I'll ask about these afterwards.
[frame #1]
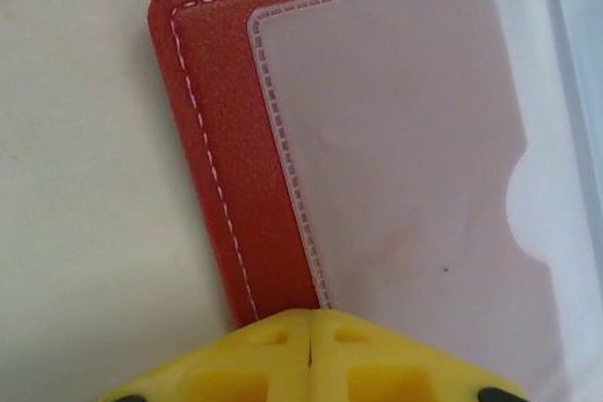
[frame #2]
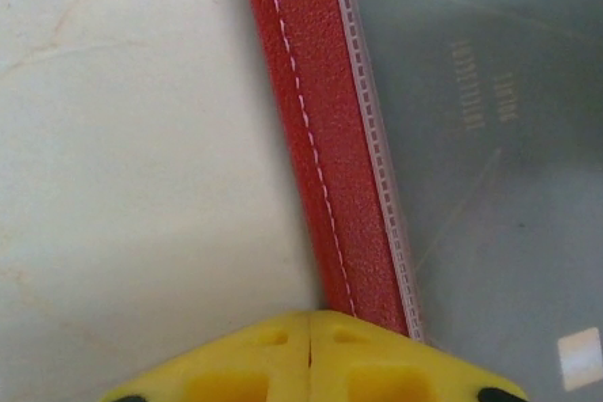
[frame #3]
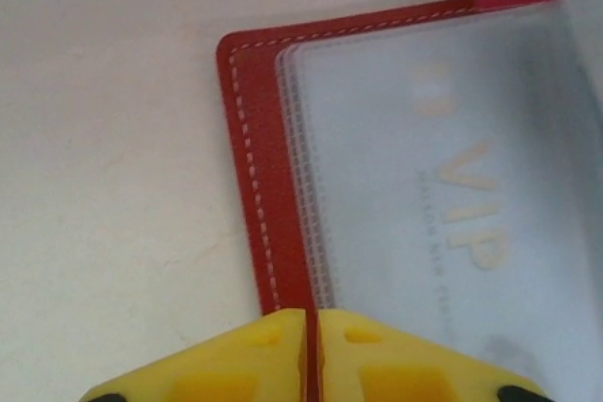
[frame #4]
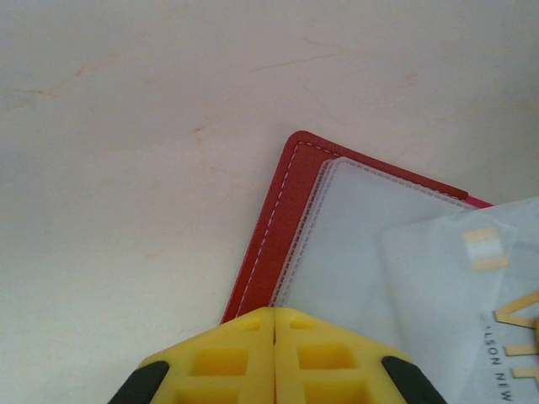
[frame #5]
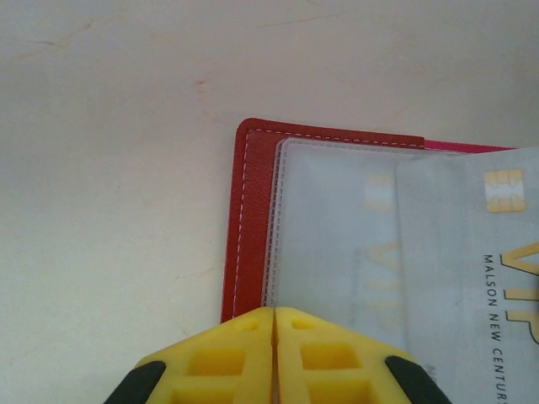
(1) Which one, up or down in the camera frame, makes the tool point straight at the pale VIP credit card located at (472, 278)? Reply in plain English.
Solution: Needs to go up.
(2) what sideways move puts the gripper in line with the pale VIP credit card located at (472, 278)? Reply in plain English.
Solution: 5.3 cm right or so.
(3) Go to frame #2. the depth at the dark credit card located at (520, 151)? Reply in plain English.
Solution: That's 9.1 cm.
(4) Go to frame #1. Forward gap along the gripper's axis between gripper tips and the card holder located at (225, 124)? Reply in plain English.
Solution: 0.8 cm forward.
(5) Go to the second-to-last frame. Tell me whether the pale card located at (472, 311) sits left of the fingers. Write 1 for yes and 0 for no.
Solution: 0
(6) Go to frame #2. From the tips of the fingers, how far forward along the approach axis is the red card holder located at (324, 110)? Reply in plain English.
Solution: 0.8 cm.
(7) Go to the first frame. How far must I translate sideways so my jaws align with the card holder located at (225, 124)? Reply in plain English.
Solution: Probably 1.4 cm left.
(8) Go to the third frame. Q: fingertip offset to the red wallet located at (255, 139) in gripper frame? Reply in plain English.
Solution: The red wallet located at (255, 139) is 1.2 cm left, 2.1 cm up and 3.6 cm forward.
